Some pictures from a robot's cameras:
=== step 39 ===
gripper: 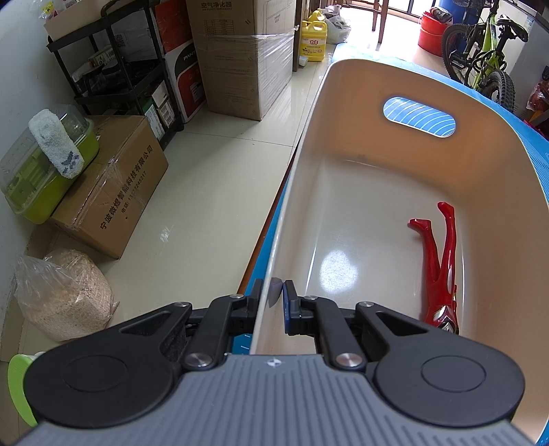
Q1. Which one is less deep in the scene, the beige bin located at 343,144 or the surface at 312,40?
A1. Comparing the beige bin located at 343,144 with the surface at 312,40, the nearer to the camera is the beige bin located at 343,144.

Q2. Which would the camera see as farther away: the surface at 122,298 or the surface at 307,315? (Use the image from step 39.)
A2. Of the surface at 122,298 and the surface at 307,315, the more remote from the camera is the surface at 122,298.

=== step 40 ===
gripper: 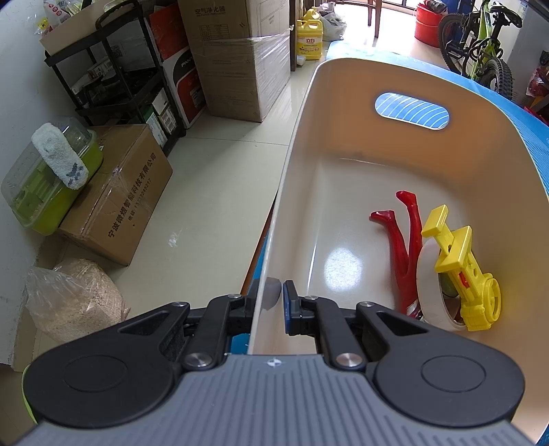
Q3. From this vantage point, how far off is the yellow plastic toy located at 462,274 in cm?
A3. The camera sees the yellow plastic toy located at 462,274 at a depth of 14.9 centimeters.

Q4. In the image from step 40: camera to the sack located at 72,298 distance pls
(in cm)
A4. By my estimate, the sack located at 72,298 is 48.0 centimeters from the camera.

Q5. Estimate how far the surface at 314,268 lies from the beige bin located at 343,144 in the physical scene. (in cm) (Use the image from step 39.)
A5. Going straight from the beige bin located at 343,144 to the surface at 314,268 covers 13.1 centimeters.

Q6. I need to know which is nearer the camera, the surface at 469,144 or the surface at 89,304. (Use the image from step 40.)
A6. Checking the surface at 469,144 against the surface at 89,304, the one with less depth is the surface at 469,144.

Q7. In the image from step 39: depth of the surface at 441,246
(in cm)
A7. Seen from the camera, the surface at 441,246 lies at a depth of 21.8 centimeters.

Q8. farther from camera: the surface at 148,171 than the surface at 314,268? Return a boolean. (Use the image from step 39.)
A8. true

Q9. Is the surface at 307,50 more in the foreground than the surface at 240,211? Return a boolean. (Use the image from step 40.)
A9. false

